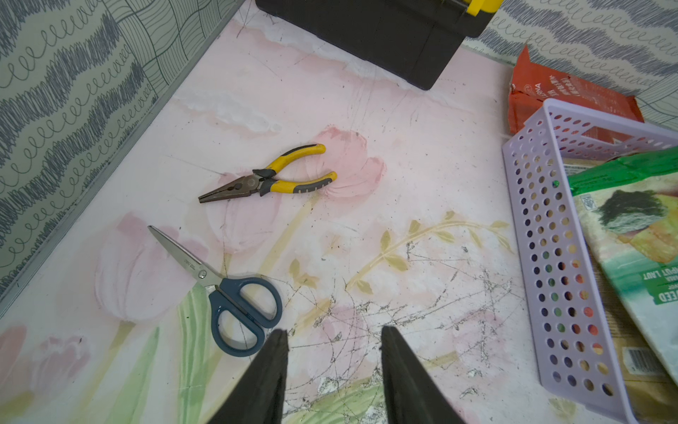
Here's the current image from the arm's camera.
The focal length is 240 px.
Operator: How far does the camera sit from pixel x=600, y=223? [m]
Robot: Estimated at 0.269 metres.
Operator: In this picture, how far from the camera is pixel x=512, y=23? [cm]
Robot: About 44.0 centimetres from the camera.
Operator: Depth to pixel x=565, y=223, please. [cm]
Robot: Its depth is about 26.2 centimetres.
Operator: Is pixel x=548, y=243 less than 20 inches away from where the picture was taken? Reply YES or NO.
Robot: YES
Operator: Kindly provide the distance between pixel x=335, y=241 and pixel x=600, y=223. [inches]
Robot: I'd say 11.9 inches.
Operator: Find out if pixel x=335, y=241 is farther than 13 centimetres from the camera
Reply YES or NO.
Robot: YES
